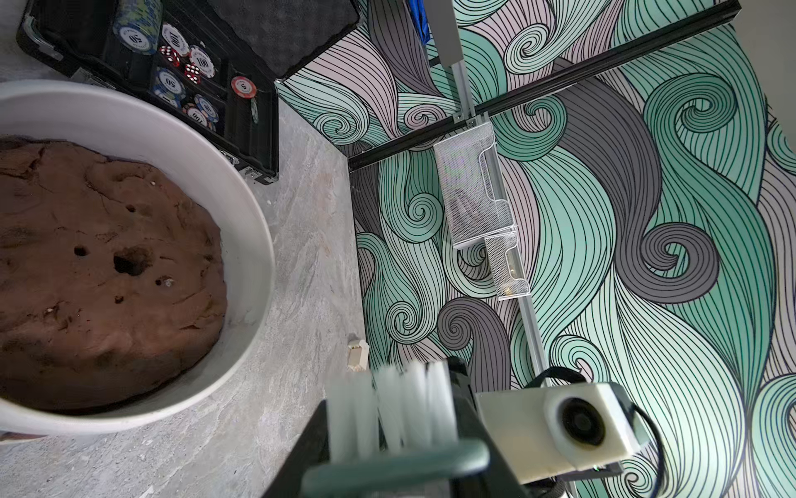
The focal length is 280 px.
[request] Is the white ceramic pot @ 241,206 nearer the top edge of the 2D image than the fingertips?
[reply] Yes
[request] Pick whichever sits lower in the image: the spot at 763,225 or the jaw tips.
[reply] The jaw tips
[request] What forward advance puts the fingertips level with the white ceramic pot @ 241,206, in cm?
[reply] 20.6 cm
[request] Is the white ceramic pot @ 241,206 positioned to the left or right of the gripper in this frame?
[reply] Left
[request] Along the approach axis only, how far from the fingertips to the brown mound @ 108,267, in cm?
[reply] 11.8 cm
